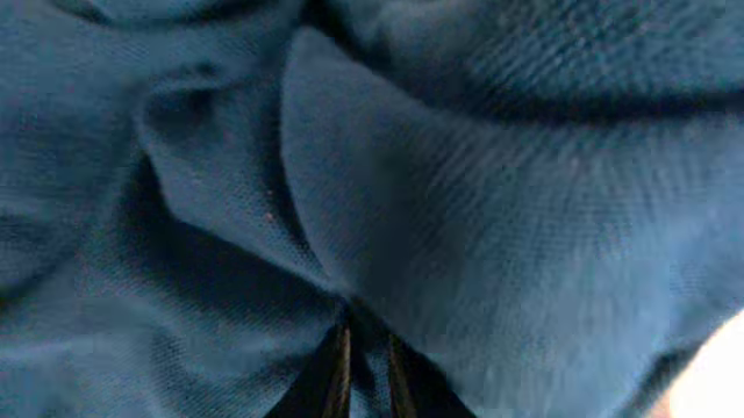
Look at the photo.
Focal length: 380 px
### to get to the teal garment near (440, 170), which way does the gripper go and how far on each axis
right: 1.3 centimetres, up: 4.9 centimetres and back: 0.7 centimetres

